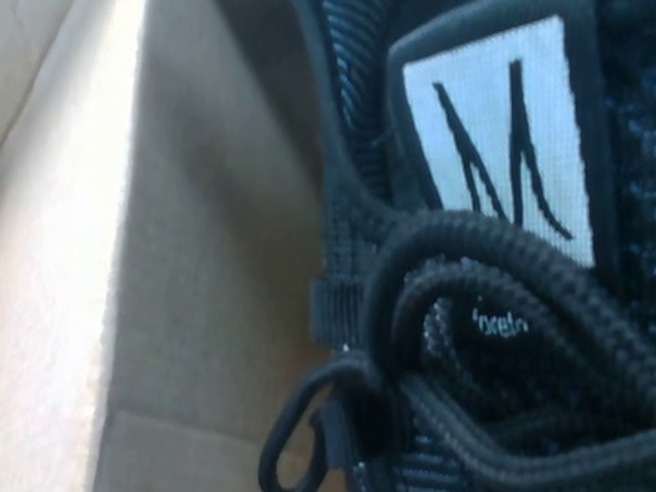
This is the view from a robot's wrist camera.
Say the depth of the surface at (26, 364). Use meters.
Around 0.247 m.
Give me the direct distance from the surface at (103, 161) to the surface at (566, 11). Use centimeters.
It comes to 14.6 cm.
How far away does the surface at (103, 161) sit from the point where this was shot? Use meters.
I'd say 0.215 m.
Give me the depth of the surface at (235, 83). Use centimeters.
Roughly 23.7 cm.
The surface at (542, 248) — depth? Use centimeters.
It's about 9.5 cm away.
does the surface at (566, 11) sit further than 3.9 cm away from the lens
yep
